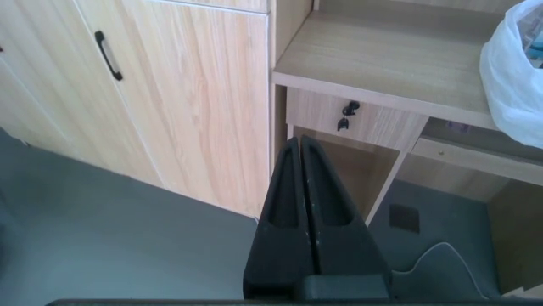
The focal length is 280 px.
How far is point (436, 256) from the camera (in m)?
1.027
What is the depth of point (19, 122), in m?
1.061
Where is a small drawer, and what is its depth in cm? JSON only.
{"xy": [383, 127], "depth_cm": 59.3}
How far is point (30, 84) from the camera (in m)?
0.859
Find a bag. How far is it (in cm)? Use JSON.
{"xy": [512, 77], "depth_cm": 44.1}
